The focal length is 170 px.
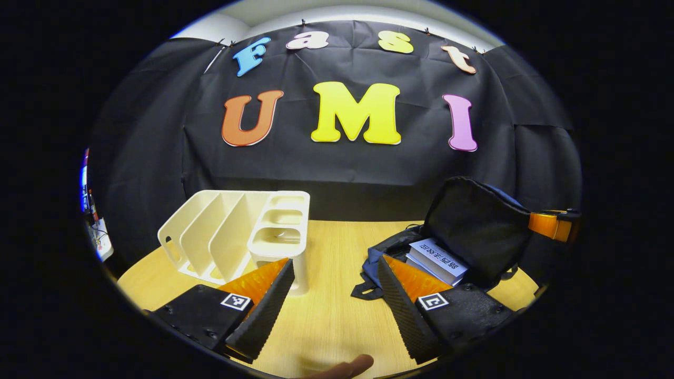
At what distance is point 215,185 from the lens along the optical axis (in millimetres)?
641

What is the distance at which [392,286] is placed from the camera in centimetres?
9.2

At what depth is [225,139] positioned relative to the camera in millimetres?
597

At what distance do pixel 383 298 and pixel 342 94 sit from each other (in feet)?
2.42

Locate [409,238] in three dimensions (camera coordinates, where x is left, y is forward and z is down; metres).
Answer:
(-0.190, 0.385, 0.135)

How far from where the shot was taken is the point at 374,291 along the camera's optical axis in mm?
275

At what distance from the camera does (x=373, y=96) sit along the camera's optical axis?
1.750 ft

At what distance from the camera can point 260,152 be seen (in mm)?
619

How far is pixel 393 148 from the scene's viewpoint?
57.5 centimetres

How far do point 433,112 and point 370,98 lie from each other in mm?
259

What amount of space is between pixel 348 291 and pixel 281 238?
0.18 meters

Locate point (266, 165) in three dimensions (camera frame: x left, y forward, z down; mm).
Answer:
(284, 626, -125)

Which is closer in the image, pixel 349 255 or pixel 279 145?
pixel 349 255

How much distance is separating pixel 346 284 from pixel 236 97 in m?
0.92

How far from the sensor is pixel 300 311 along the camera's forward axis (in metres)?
0.22

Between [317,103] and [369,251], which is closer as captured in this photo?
[369,251]

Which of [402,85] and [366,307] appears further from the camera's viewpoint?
[402,85]

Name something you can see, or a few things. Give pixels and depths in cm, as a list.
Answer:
- dark blue fabric schoolbag (474, 231): 20.6 cm
- pale wooden table (326, 316): 21.5 cm
